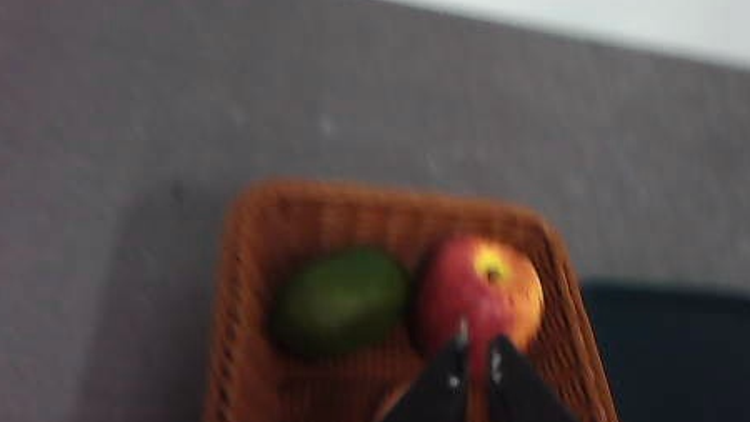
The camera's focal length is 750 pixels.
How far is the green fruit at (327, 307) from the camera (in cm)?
39.1
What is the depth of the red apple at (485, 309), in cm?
40.8
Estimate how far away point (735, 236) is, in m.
0.634
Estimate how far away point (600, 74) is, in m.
0.750
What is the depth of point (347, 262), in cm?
40.1
